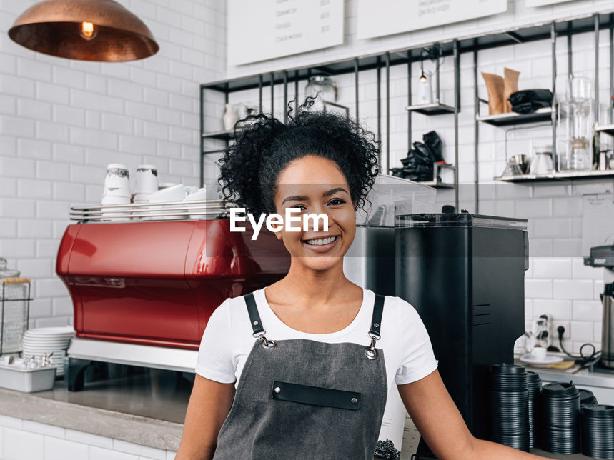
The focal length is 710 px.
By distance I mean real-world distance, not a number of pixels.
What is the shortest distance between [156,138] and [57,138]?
77 centimetres

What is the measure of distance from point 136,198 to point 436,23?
262cm

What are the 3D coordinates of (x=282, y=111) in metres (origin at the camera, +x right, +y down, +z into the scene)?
(-0.17, -0.84, 5.03)

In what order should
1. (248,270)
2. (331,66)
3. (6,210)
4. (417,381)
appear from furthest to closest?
1. (331,66)
2. (6,210)
3. (248,270)
4. (417,381)

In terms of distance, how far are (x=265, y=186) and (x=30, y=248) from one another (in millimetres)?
2899

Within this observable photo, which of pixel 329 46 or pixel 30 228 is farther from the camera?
pixel 329 46

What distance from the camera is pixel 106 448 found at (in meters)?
2.05

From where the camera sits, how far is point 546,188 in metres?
3.87

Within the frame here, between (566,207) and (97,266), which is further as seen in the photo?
(566,207)

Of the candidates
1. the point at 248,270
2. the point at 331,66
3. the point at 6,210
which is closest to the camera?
the point at 248,270

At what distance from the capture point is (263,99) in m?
5.13

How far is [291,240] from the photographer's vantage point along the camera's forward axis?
1.32 m

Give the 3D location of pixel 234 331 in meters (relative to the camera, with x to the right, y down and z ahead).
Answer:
(-0.13, 0.19, 1.32)

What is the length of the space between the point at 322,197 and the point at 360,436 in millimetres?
436

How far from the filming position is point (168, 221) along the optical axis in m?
2.09

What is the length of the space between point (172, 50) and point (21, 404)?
3.13 meters

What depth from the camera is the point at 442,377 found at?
150 centimetres

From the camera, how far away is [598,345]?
3.72 m

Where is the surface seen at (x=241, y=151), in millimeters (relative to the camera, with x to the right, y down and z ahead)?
(-134, -162, 1459)

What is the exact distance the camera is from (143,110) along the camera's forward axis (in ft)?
15.2

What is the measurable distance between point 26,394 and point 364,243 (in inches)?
49.6

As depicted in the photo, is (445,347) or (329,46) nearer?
(445,347)

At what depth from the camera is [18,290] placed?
299 centimetres
